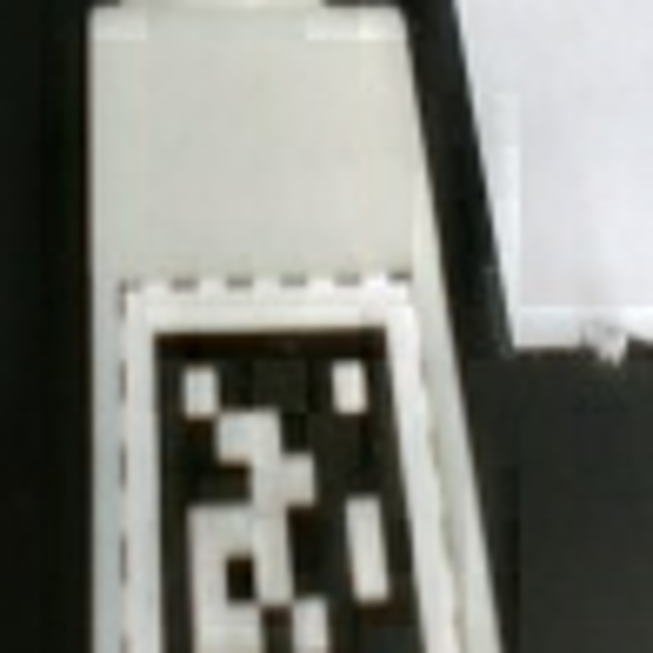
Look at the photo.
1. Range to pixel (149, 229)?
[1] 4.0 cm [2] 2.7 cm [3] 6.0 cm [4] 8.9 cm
[4]
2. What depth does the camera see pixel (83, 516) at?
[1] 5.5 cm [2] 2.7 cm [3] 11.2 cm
[3]
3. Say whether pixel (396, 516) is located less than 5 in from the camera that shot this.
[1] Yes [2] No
[1]
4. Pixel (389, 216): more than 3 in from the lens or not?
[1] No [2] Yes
[2]
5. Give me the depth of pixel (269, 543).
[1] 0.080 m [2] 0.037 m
[1]
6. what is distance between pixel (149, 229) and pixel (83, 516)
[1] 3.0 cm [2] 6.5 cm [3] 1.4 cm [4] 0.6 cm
[1]
